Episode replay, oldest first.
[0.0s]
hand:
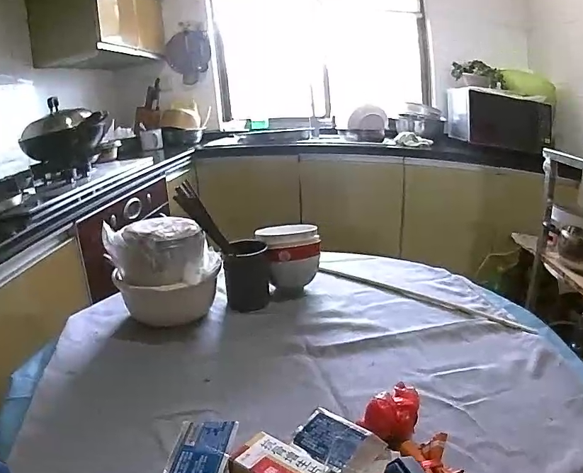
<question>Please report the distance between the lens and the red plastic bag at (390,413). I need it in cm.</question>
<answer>41.2</answer>
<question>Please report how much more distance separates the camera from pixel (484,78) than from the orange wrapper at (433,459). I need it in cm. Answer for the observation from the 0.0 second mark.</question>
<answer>144.5</answer>
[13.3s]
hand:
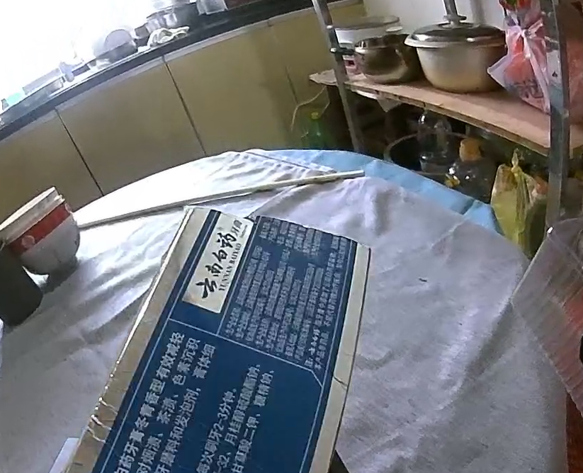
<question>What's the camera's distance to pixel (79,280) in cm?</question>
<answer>55.0</answer>
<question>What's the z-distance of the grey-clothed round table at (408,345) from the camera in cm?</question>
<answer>33.9</answer>
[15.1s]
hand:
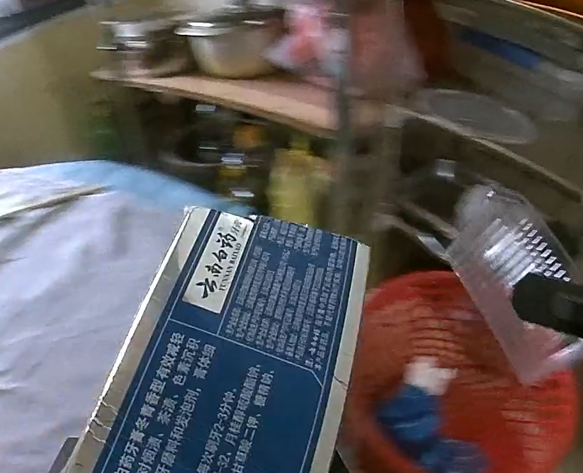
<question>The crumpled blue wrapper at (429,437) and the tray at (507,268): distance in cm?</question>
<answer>29.2</answer>
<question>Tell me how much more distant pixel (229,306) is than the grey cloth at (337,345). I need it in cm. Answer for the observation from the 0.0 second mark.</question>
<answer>12.3</answer>
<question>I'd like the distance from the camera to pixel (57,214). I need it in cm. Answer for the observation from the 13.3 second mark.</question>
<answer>54.7</answer>
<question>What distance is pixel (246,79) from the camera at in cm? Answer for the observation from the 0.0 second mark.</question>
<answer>229.9</answer>
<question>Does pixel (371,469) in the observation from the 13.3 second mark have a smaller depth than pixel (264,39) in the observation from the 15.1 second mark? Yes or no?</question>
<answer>Yes</answer>
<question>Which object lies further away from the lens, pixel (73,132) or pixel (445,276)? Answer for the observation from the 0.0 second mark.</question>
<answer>pixel (73,132)</answer>
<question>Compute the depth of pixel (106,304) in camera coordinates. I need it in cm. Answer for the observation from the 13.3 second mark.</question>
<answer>48.3</answer>
